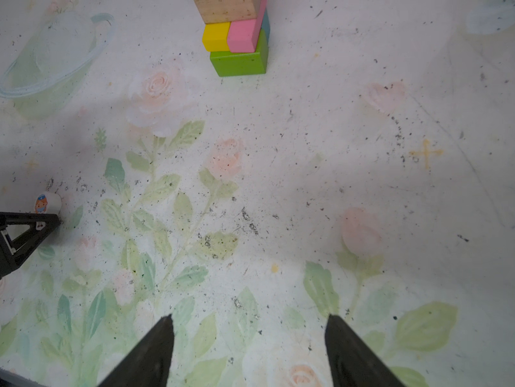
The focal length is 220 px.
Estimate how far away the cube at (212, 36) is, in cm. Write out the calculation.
Physical size ≈ 2.8 cm
Opposite edges: (202, 36), (227, 36)
Apparent size = 227 − 202 = 25 px
Depth = focal length × physical size ÷ apparent size = 220 × 2.8 ÷ 25 = 24.6 cm
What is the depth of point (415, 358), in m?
0.18
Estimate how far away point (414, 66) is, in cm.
21.5
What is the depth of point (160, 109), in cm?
29.3
